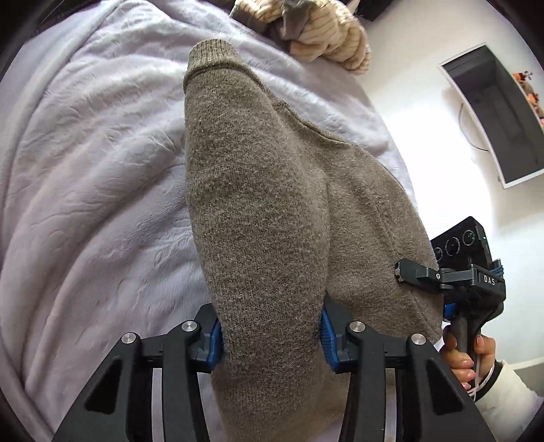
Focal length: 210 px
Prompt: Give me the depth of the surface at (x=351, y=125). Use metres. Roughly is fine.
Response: About 0.35 metres.

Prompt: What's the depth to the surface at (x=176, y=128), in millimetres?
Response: About 181 millimetres.

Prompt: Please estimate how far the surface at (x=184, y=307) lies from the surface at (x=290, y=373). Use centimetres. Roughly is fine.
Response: About 12 centimetres.

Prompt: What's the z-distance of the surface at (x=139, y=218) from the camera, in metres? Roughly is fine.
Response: About 0.16 metres.

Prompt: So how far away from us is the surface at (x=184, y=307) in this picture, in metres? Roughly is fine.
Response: About 0.17 metres.

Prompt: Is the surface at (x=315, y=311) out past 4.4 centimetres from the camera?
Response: Yes.

